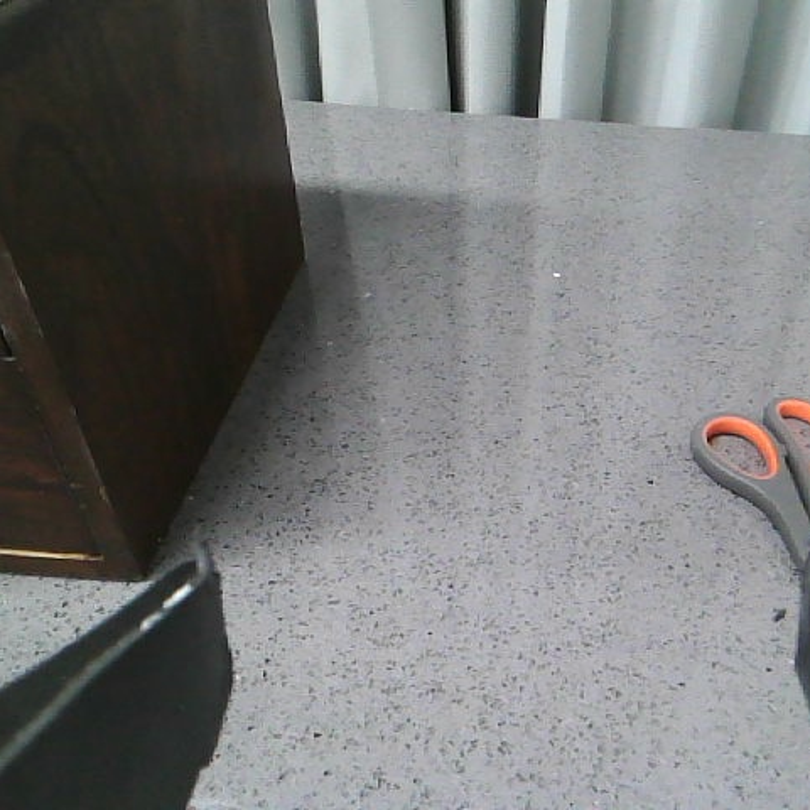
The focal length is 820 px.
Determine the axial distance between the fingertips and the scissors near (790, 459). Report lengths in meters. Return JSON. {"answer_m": 0.253}
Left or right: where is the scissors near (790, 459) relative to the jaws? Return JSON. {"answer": "right"}
